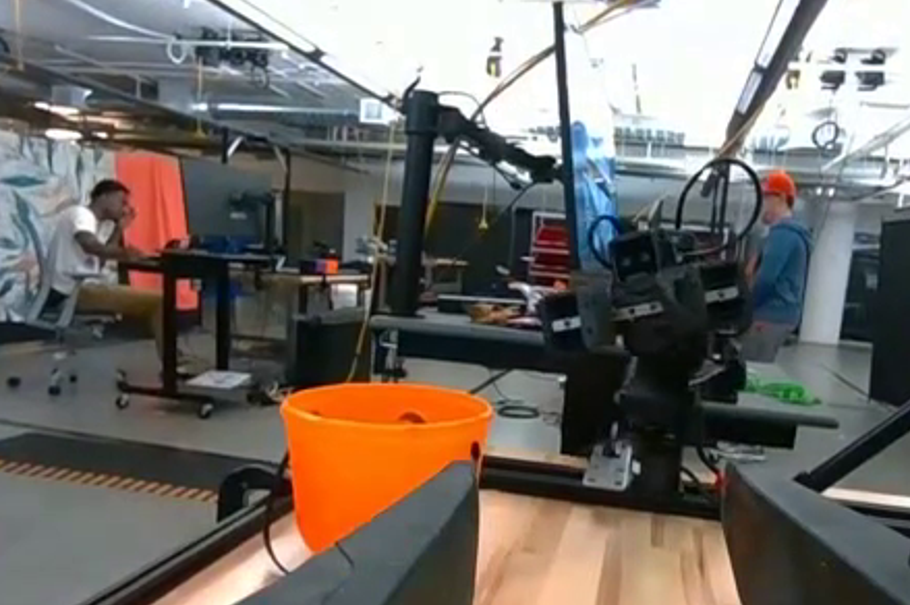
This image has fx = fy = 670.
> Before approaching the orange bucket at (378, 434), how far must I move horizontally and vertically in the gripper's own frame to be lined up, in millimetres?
137 to the left, 165 down
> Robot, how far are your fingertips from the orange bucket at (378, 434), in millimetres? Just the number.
428
